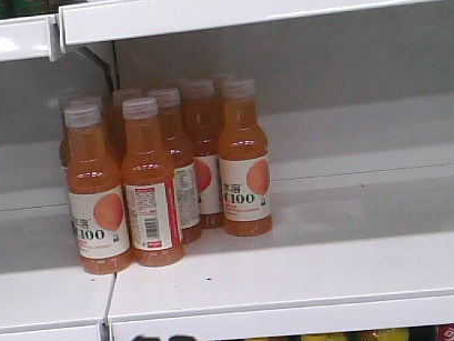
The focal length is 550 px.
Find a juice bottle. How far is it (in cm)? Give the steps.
Location: (243, 139)
Endpoints: (239, 78), (248, 236)
Apparent size = √((248 - 239)² + (236 - 78)²) = 158 px
Actual size ≈ 19.9 cm
Depth = focal length × actual size / apparent size = 550 × 19.9 / 158 = 69.3 cm
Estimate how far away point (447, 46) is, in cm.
77.7
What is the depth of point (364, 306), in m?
0.548
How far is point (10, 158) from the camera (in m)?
0.860
